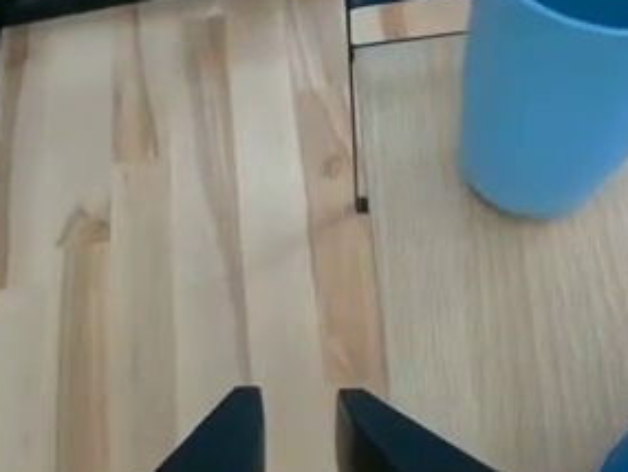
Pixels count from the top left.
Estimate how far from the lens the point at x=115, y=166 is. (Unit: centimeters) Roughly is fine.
51 centimeters
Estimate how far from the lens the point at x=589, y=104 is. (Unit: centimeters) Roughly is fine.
23 centimeters
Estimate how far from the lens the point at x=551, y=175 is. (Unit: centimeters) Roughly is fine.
27 centimeters
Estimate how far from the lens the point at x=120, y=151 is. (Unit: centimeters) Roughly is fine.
52 centimeters
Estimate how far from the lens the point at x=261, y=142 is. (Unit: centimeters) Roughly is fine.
51 centimeters
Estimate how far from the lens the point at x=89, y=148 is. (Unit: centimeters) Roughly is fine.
52 centimeters
